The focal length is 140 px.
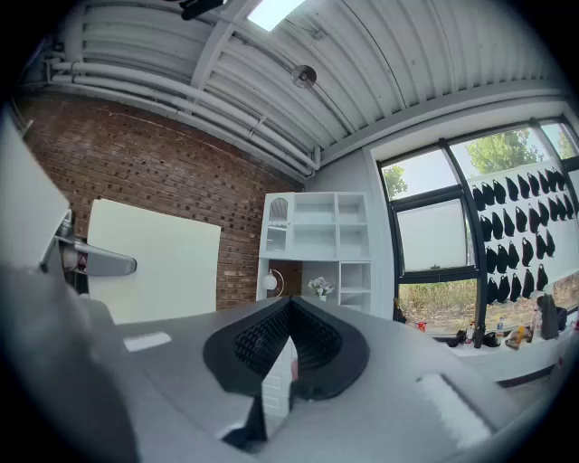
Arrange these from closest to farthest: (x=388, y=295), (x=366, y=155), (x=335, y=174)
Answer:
(x=388, y=295) → (x=366, y=155) → (x=335, y=174)

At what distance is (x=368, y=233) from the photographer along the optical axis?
108.2 cm

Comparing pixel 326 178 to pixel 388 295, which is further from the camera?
pixel 326 178

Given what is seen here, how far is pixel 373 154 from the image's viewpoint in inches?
57.59

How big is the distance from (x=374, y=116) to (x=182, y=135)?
2.142 meters

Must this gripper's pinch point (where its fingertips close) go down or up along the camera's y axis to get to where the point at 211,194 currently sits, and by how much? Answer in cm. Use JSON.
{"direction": "up", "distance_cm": 38.2}

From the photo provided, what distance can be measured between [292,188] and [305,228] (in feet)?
2.994

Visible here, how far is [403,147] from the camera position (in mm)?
1266

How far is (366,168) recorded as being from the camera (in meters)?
1.435

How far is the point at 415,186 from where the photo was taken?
48.98 inches

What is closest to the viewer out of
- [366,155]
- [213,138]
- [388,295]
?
[388,295]

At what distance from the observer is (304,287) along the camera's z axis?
69.04 inches

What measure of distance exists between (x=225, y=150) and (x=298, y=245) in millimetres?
1328

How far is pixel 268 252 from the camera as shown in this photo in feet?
3.825

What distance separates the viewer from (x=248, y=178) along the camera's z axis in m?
1.482

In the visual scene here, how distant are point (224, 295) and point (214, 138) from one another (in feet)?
5.373

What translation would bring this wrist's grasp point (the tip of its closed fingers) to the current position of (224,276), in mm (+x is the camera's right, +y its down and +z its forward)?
(-607, 378, 1035)

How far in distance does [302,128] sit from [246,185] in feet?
3.391

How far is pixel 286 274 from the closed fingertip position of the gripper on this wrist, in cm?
161.4

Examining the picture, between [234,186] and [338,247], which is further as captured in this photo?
[234,186]

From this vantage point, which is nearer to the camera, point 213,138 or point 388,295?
point 388,295

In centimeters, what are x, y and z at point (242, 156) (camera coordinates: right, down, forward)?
(-58.3, -86.6, 146.6)

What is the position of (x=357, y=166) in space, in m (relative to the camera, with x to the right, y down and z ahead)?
(0.833, -0.789, 1.534)

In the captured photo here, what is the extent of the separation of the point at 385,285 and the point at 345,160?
63.05 inches

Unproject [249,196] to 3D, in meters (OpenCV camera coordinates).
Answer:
(-0.472, -0.364, 1.456)

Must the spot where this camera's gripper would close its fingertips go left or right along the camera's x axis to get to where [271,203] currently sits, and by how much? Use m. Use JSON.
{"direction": "left", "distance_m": 0.185}

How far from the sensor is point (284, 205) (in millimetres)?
1259
